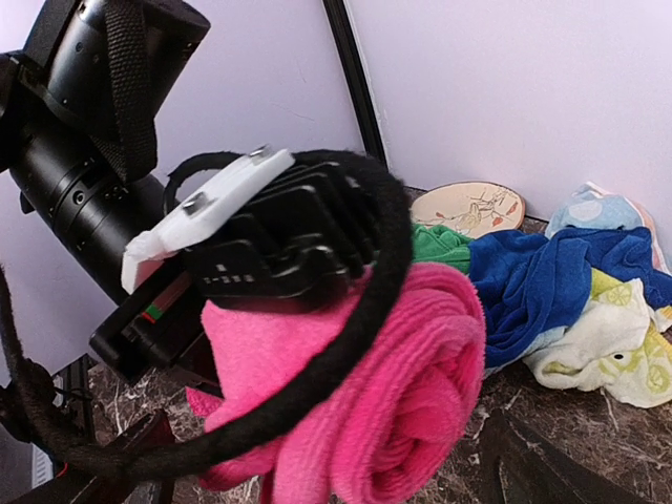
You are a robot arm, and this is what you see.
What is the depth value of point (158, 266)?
About 120 millimetres.
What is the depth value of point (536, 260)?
About 337 millimetres.
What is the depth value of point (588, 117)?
About 381 millimetres.
